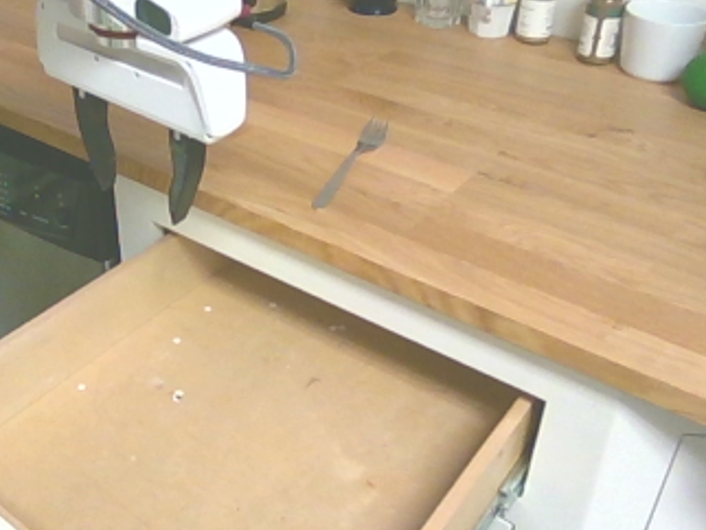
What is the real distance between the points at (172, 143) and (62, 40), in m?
0.124
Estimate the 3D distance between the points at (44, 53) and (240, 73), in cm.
18.9
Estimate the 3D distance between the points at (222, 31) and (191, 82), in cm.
4.1
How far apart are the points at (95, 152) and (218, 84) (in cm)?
18.0
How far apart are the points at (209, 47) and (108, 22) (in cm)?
7.5
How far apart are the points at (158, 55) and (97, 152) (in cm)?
14.3
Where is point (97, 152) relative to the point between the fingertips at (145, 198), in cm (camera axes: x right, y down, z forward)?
-4.1, -3.9, -0.1
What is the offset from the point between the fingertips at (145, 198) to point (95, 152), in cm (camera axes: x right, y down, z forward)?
-4.3, -3.9, 0.1
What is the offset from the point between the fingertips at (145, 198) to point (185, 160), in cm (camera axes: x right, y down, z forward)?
3.8, -2.7, -7.3
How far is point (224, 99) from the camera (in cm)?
60.2
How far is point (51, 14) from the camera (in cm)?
67.5
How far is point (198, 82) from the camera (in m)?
0.590
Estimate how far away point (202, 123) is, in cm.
61.3
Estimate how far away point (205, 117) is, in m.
0.608
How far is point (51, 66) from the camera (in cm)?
70.6
